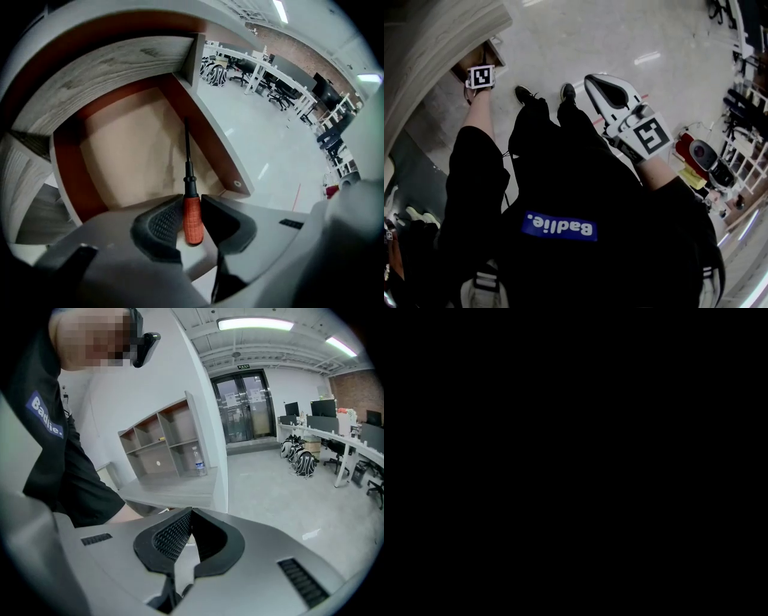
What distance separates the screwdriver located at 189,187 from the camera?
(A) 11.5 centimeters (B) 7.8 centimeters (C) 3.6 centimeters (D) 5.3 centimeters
A
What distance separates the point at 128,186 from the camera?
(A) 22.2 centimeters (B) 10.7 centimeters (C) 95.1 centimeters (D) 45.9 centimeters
B
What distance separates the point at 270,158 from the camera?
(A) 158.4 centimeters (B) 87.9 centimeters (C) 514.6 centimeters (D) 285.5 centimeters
B
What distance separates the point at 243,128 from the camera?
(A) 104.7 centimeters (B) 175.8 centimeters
A
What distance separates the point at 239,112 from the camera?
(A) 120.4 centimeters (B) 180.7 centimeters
A
